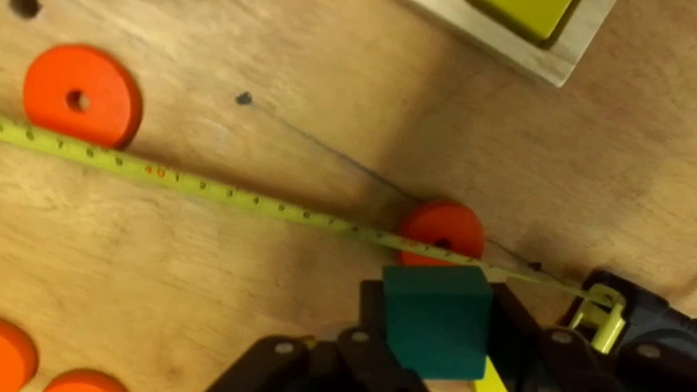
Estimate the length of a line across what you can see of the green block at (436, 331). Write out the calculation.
Actual size ≈ 3.6 cm
Edge pixels: (436, 379), (437, 267)
Size in pixels = sqrt((437 - 436)^2 + (379 - 267)^2) = 112 px
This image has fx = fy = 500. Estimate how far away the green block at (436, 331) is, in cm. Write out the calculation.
Depth = focal length * actual size / size in pixels = 500 * 3.6 / 112 = 16.1 cm
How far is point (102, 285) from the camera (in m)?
0.206
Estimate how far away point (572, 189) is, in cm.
21.4
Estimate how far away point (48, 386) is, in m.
0.214
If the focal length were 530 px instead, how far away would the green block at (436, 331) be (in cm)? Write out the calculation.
Depth = focal length * actual size / size in pixels = 530 * 3.6 / 112 = 17.0 cm
